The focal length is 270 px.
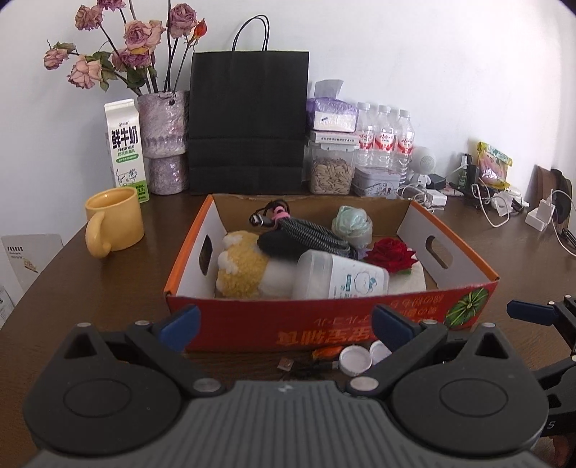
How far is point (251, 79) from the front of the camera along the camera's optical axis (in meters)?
0.492

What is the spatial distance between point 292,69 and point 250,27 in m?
0.193

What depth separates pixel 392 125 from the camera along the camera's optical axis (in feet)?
2.101

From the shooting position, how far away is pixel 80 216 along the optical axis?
68.0 cm

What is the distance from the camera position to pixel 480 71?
582mm

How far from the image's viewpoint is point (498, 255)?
1.349ft

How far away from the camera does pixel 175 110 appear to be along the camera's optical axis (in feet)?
1.636

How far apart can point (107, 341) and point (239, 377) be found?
0.513 ft

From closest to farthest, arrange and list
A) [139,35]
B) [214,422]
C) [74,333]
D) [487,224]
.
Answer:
[214,422], [74,333], [139,35], [487,224]

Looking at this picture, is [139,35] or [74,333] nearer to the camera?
[74,333]

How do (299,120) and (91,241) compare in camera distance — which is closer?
(91,241)

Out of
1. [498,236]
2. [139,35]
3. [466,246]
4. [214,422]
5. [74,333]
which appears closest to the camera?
[214,422]

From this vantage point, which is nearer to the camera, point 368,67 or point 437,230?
point 437,230

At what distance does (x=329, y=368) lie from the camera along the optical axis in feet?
0.711

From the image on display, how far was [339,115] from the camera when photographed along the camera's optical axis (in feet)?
1.713

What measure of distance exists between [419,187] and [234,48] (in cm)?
62.8

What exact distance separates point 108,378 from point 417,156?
0.793 meters

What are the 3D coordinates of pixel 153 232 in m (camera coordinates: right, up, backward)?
(-0.230, 0.014, -0.429)

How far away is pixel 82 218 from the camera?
2.247ft

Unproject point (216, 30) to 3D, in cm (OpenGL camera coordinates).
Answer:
(-17.1, 51.9, -49.9)

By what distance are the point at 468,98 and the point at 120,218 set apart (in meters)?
0.984

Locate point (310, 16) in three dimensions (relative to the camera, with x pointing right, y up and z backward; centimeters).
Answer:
(6.3, 56.8, -50.4)

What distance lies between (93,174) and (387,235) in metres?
0.787
